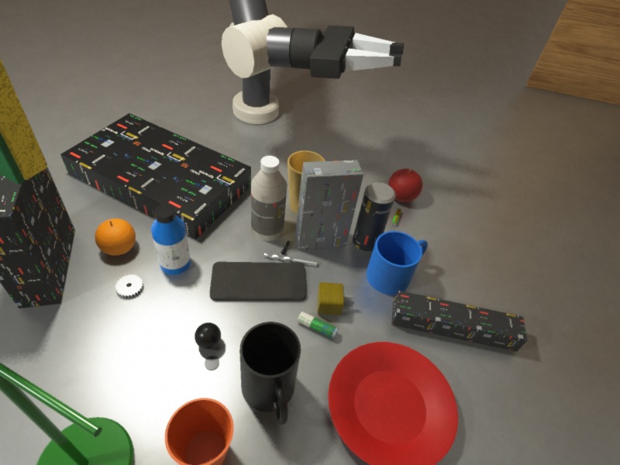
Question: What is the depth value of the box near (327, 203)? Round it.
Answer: The camera is 73 centimeters from the box near (327, 203).

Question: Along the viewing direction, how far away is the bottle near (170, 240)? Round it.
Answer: About 68 centimeters from the camera.

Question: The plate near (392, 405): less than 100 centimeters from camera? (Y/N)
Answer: Y

